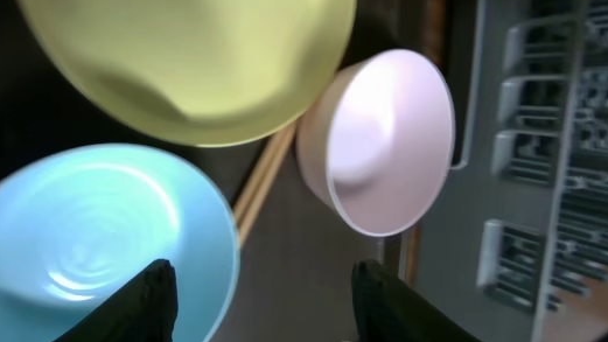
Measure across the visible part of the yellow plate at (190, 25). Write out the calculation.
True span: about 17.0 cm
Edges: (39, 39), (347, 39)
Apparent span = 347 - 39 = 308 px
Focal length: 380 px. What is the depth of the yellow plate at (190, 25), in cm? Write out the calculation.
Distance = focal length * true span / apparent span = 380 * 17.0 / 308 = 21.0 cm
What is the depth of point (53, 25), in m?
0.174
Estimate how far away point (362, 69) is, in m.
0.216
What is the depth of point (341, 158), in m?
0.279
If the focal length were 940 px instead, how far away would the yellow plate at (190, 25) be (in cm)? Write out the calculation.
Distance = focal length * true span / apparent span = 940 * 17.0 / 308 = 51.9 cm
